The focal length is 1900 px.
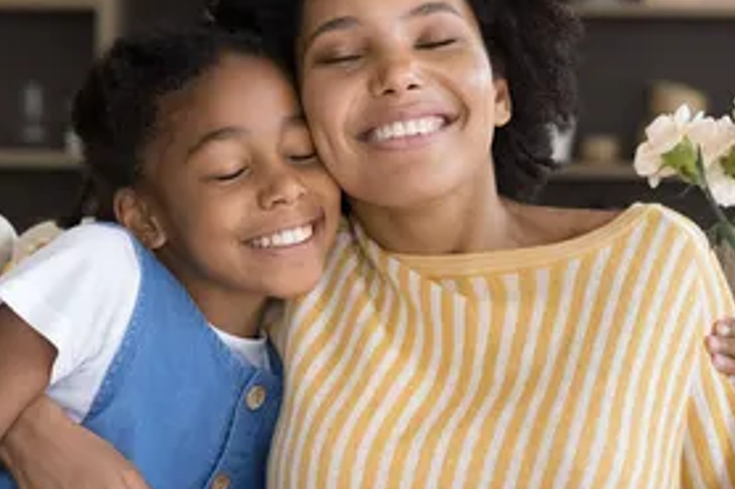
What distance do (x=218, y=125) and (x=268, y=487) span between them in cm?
31

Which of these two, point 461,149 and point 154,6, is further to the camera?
point 154,6

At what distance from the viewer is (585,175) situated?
5114 millimetres

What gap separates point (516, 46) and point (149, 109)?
0.34 metres

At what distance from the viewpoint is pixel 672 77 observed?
5.32 metres

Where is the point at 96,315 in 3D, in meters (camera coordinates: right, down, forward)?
(-0.22, 0.06, 1.56)

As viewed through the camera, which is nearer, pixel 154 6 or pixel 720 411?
pixel 720 411

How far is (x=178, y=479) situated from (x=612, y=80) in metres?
3.86

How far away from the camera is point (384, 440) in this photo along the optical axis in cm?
154

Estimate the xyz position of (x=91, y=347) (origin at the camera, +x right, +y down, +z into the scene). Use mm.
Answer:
(-227, 85, 1559)

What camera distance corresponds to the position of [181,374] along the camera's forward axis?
160 centimetres

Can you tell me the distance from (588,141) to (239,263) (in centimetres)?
357

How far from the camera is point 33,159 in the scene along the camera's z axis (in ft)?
16.8

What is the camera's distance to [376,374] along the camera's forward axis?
1.58m

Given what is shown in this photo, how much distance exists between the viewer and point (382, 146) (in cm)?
159

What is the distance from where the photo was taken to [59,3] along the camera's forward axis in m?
5.08

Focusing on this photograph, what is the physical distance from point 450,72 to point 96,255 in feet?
1.11

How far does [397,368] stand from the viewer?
1.59 metres

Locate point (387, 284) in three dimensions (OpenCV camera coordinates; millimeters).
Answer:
(17, 34, 1641)

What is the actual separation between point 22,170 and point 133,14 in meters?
0.56
